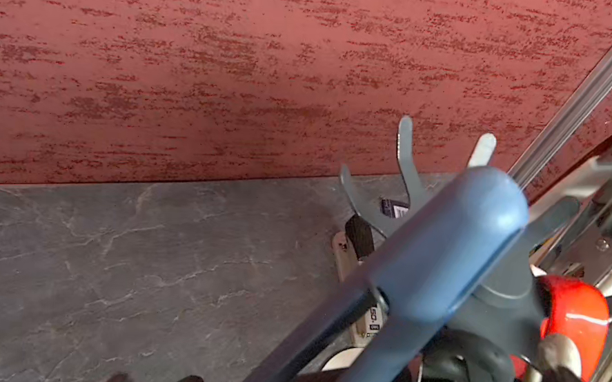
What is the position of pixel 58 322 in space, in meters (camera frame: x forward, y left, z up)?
(0.489, 0.238, -0.115)

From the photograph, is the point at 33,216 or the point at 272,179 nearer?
the point at 33,216

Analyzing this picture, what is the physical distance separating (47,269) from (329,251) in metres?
0.330

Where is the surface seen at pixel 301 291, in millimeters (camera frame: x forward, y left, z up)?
(602, 4, -113)

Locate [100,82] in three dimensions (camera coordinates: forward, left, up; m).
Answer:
(0.503, 0.217, 0.111)

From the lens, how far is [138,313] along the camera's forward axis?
0.521 m

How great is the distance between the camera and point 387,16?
21.09 inches

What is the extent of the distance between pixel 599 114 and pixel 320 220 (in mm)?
539

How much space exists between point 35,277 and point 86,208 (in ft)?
0.297

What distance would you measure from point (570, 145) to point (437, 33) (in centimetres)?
43.4

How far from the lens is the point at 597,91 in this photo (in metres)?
0.768

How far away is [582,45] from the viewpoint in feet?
2.274

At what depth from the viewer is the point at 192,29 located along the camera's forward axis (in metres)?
0.481

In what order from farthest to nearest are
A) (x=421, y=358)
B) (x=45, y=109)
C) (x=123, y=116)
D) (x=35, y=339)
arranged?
(x=123, y=116)
(x=45, y=109)
(x=35, y=339)
(x=421, y=358)

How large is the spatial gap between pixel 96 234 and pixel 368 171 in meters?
0.411

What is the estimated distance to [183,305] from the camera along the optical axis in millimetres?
541

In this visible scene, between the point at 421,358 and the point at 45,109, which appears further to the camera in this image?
the point at 45,109

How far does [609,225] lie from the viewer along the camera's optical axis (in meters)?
0.131

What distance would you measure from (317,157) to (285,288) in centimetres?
19.9

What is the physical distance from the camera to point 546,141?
0.860m

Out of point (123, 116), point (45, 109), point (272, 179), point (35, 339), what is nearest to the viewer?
point (35, 339)

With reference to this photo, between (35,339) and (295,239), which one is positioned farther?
(295,239)

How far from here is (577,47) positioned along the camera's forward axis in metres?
0.699
